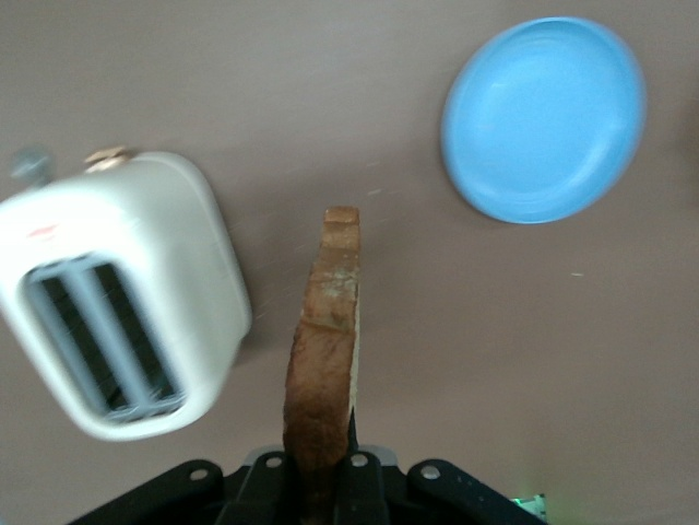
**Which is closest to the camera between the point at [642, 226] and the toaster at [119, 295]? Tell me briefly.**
That's the toaster at [119, 295].

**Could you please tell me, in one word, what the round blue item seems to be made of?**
Plastic

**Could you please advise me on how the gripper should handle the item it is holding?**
Please keep a gentle but steady grip so that the bread isn't crushed or dropped.

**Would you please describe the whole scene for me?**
A gripper is holding a slice of bread upright above a plain brownish-grey surface. A white two-slot toaster is on the left, and an empty round blue dish is at the upper right. The picture is somewhat blurry, and a small green item is partly visible near the bottom edge.

